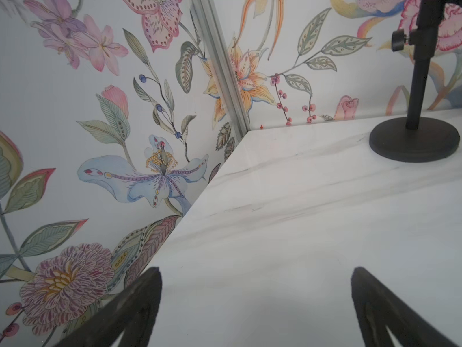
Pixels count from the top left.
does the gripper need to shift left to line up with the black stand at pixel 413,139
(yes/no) No
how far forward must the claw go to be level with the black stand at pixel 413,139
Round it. About 21 cm
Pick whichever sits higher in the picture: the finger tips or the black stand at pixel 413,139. The black stand at pixel 413,139
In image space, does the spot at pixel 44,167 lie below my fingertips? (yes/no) No
